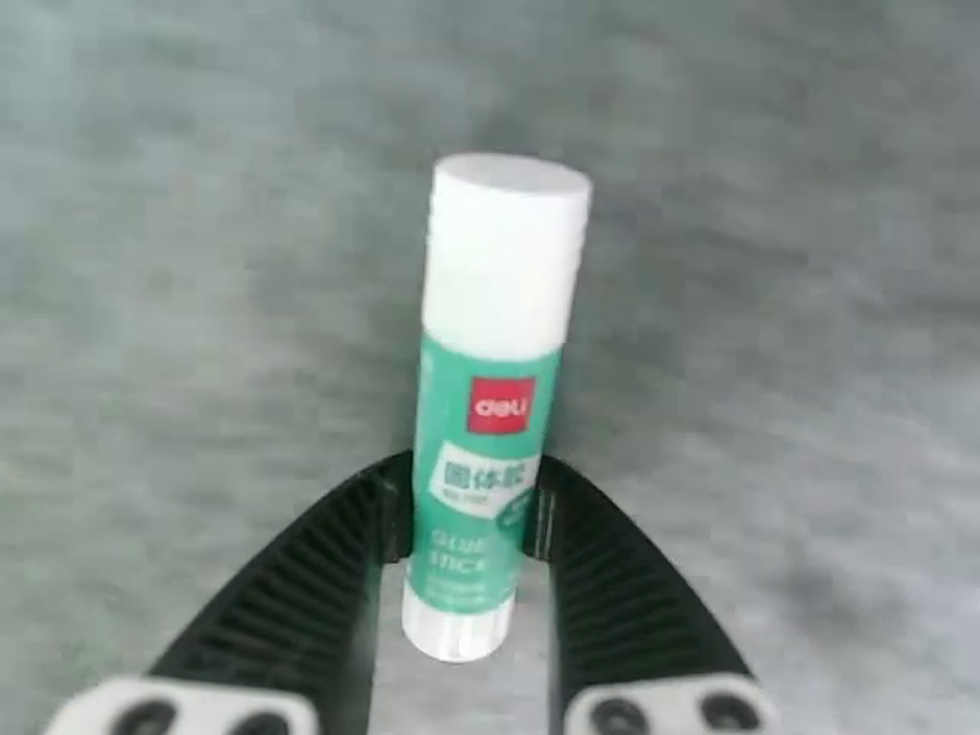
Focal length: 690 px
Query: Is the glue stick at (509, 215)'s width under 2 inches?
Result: yes
